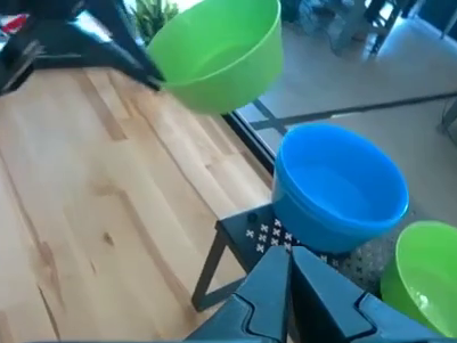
Query: How much is the width of the blue bowl? Answer in cm. Round it. Answer in JSON.
Result: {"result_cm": 11}
